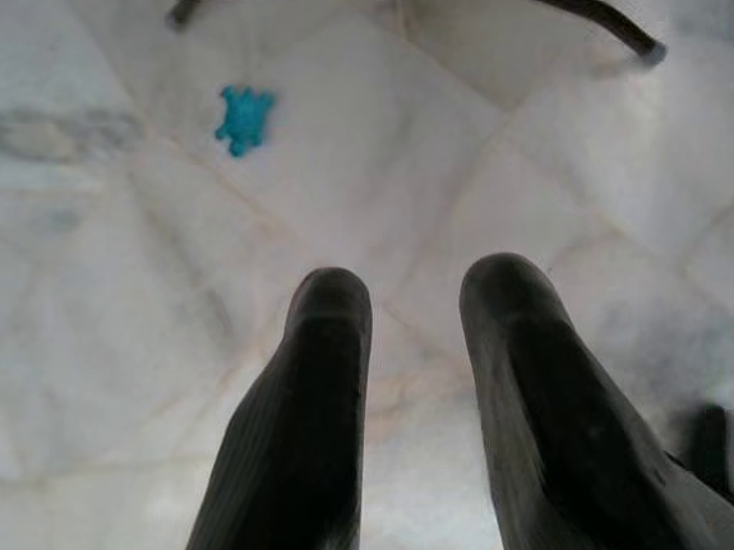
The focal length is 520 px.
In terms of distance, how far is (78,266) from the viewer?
74.9cm

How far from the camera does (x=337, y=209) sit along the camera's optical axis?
2.251 ft

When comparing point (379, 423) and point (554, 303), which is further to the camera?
point (379, 423)

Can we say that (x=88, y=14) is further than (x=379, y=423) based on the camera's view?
Yes

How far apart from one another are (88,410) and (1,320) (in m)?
0.20

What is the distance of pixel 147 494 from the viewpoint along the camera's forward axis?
0.73m

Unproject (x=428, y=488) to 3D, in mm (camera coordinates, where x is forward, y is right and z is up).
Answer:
(661, 78, -272)

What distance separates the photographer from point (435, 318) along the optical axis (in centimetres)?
66.6

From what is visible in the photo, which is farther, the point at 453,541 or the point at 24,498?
the point at 24,498

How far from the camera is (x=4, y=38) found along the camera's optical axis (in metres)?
0.82

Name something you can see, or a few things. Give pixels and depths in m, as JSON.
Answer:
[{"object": "pale tiled floor", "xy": [86, 342], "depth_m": 0.746}]

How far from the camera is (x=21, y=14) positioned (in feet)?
2.69

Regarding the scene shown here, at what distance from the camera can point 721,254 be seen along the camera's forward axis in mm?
617

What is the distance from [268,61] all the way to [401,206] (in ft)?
0.89

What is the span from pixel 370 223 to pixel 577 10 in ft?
1.12

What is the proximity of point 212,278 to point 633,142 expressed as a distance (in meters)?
0.57

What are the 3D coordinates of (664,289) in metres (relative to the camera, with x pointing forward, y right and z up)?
(0.625, 0.367, -0.017)

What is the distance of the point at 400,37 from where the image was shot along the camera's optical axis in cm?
68.3
